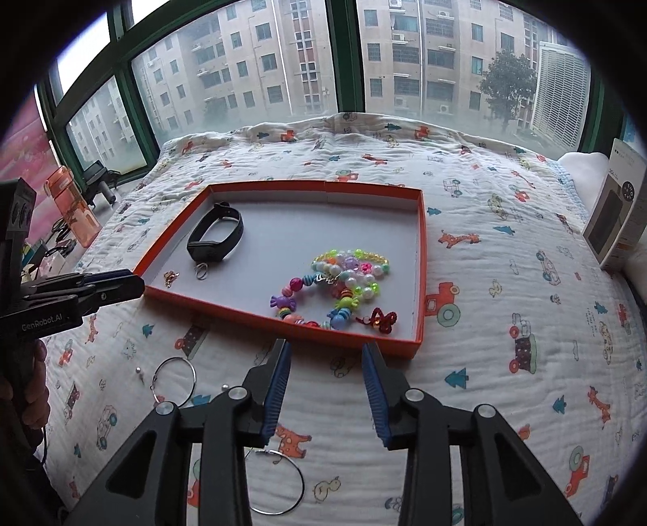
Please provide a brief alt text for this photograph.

Gripper facing a tray of jewellery by a window

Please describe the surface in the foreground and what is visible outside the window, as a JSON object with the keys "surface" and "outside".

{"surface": "white fabric printed with small vehicles, animals and trees", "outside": "multi-storey buildings"}

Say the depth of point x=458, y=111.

37.9 cm

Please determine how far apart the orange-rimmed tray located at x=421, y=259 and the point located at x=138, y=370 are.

28.0 cm

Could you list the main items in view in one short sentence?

In view are a shallow tray holding a black wristband and colourful beaded jewellery, thin metal hoops on patterned fabric, a boxed item at the right, and black gripper jaws.

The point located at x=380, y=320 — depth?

18.1 cm

